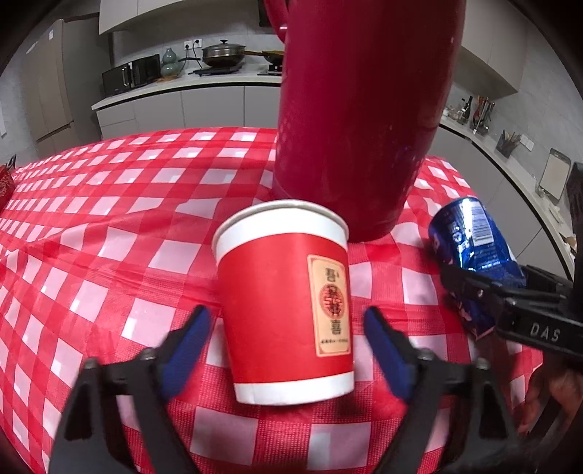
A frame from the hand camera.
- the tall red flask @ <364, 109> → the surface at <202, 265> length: 146 millimetres
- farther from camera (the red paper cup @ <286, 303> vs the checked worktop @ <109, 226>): the checked worktop
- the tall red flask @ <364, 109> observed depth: 106 millimetres
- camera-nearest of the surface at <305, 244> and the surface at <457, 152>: the surface at <305, 244>
